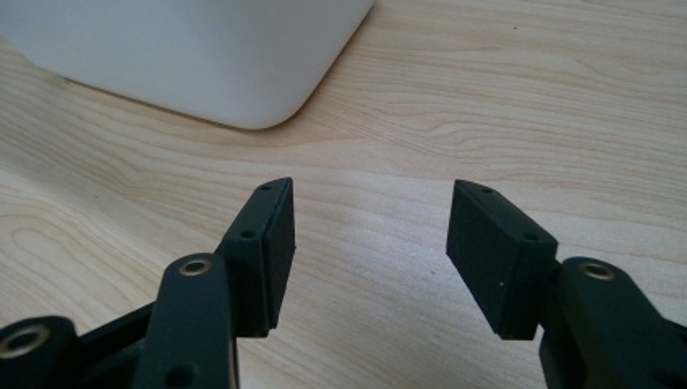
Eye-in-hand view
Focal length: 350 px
What's the range from the camera to pixel (527, 273)? I need it in inches. It's 2.9 in away.
How far is pixel (227, 59) from where the picture was taken? I need it in inches. It's about 6.4 in away.
What's farther from the viewpoint: pixel (198, 153) or pixel (509, 172)? Looks like pixel (198, 153).
what is distance of pixel (302, 182) to the camera
I need it in inches. Approximately 7.5 in.
What distance is there between pixel (311, 54) and pixel (509, 172)? I need it in inches. My estimate is 4.8 in.
